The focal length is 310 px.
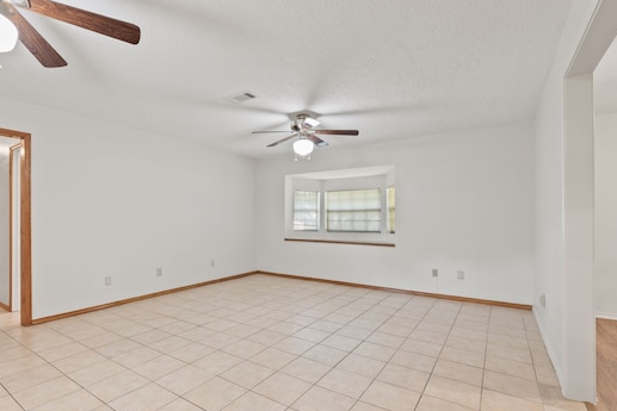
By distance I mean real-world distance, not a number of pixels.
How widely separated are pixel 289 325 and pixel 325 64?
2.69 metres

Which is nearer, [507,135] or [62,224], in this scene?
[62,224]

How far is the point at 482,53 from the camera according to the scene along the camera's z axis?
2.71 metres

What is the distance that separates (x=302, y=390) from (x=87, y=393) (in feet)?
4.94

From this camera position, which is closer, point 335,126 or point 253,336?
point 253,336

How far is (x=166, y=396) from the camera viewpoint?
6.52 ft

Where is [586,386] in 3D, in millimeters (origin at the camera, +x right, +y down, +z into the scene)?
(1822, 1208, 2165)

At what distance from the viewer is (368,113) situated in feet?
13.2

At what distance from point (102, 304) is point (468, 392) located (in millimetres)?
4211

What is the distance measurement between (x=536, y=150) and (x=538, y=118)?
1.54 ft

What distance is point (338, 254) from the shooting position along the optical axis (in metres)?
5.79

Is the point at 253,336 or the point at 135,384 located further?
the point at 253,336

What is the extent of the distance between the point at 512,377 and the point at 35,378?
12.0ft

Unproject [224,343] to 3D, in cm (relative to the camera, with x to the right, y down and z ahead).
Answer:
(-82, 135, 288)

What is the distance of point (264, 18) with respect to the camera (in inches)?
84.0

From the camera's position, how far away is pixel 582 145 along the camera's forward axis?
226 centimetres

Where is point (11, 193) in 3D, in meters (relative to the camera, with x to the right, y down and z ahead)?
(-3.81, -0.15, 3.67)

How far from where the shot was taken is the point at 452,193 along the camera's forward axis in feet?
15.9

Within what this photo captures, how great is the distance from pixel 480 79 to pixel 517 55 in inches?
16.8

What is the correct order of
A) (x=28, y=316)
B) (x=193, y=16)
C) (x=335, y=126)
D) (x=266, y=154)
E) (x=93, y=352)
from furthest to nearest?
1. (x=266, y=154)
2. (x=335, y=126)
3. (x=28, y=316)
4. (x=93, y=352)
5. (x=193, y=16)

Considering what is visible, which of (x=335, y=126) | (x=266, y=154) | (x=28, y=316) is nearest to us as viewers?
(x=28, y=316)

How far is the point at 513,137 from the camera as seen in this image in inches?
178

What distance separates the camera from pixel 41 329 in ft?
10.0
